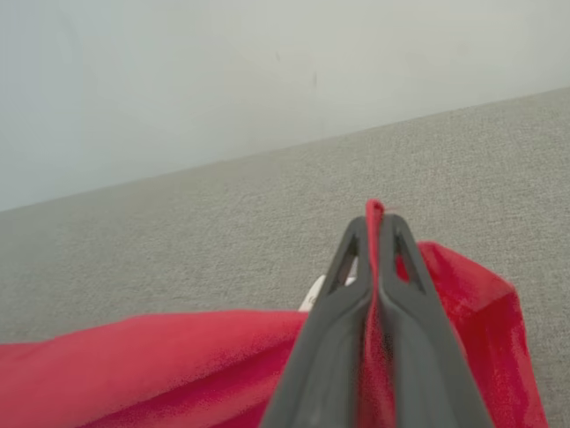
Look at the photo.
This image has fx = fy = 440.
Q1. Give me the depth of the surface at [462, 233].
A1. about 8.4 inches

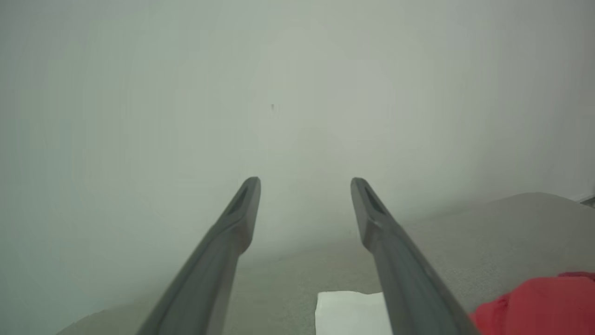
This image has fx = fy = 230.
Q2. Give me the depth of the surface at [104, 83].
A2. about 13.4 inches

